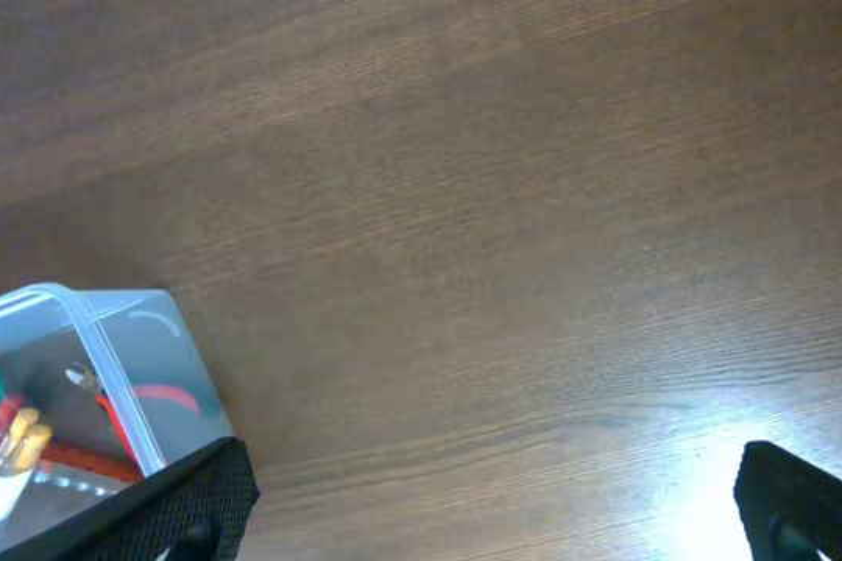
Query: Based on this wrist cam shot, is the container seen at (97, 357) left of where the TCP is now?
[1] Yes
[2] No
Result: 1
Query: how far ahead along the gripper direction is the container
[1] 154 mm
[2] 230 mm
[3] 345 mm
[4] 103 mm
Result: 1
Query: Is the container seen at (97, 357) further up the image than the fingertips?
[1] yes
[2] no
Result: 1
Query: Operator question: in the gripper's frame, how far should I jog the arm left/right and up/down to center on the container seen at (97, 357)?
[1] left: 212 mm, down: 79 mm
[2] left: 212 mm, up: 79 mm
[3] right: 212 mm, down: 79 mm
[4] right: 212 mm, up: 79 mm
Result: 1
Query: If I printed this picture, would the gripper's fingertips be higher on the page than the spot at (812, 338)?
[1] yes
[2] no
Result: 2
